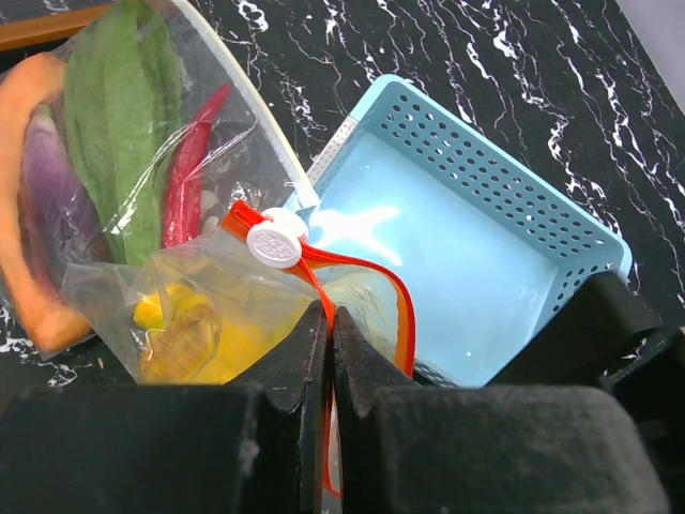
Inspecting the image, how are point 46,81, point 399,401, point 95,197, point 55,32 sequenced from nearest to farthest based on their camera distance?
point 399,401 < point 95,197 < point 46,81 < point 55,32

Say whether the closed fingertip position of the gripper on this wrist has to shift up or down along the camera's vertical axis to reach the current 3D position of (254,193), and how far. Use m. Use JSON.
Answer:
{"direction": "up", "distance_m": 0.073}

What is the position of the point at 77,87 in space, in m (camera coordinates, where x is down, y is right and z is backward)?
(-0.140, -0.209, -0.337)

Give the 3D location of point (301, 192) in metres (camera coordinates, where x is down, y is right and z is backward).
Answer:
(-0.052, -0.026, -0.323)

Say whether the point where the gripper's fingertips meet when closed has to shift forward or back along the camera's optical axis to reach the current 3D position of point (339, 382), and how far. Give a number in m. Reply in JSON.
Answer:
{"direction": "back", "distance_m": 0.065}

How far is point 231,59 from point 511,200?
29.9cm

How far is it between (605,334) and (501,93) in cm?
47.3

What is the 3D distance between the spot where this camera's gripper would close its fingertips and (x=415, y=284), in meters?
0.28

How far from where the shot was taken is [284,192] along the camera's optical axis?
327 millimetres

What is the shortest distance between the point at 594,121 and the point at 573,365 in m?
0.53

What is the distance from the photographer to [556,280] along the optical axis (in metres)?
0.46

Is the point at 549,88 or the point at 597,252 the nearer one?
the point at 597,252

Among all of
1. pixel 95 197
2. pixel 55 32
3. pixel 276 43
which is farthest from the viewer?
pixel 276 43

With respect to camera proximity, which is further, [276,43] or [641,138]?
[641,138]

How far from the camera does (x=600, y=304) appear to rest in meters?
0.12

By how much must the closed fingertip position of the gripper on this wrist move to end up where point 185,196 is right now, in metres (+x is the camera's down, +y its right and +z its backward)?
(-0.072, -0.122, -0.200)

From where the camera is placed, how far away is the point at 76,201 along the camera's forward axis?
0.31 m

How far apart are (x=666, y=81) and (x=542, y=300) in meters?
0.42

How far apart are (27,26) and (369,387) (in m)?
0.46

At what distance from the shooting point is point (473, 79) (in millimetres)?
509

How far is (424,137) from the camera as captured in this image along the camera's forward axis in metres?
0.41

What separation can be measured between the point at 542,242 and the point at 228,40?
39.9cm

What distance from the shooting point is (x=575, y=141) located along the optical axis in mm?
526

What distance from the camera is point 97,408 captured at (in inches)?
1.26

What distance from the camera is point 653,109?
1.897ft

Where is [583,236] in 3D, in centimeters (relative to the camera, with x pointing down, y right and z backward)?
(-2.4, 24.8, -41.4)
